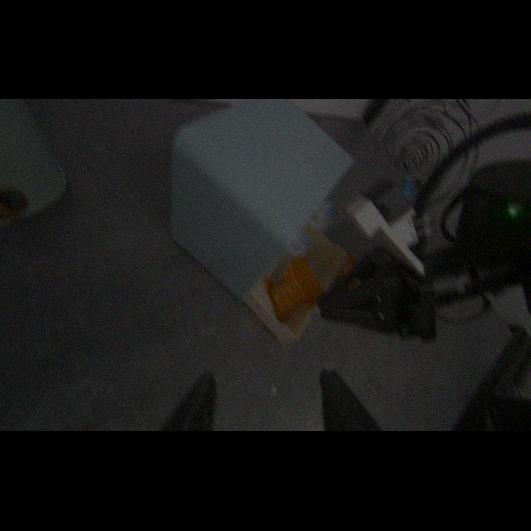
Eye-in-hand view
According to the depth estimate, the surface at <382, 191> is 19.5 cm from the camera.
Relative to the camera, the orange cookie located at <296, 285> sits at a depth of 30.0 cm.
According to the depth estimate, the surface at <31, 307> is 23.0 cm from the camera.
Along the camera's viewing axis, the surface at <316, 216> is 23.8 cm out.
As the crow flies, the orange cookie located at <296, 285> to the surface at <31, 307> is 29.3 cm.
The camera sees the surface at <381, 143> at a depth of 75.3 cm.
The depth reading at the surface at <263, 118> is 22.7 cm.
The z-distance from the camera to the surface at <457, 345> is 44.9 cm.
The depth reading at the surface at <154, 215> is 31.8 cm.
